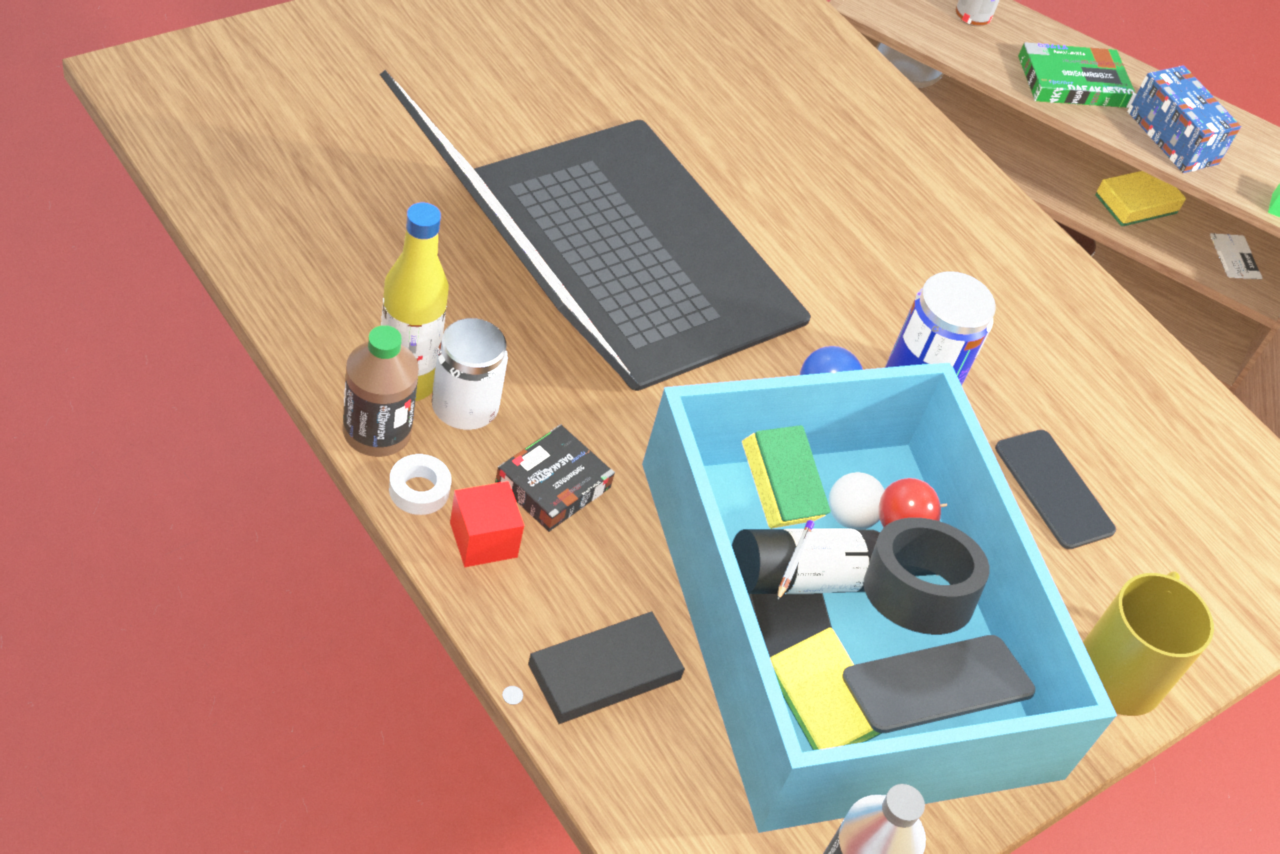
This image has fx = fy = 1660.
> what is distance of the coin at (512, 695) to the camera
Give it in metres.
1.5 m from the camera.
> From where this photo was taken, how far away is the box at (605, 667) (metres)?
I'd say 1.5 m.
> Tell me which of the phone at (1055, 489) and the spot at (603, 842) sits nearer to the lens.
The spot at (603, 842) is in front.
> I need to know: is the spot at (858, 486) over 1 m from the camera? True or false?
true
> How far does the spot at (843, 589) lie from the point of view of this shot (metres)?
Looks like 1.6 m.
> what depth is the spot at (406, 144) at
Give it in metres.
1.9 m, roughly.
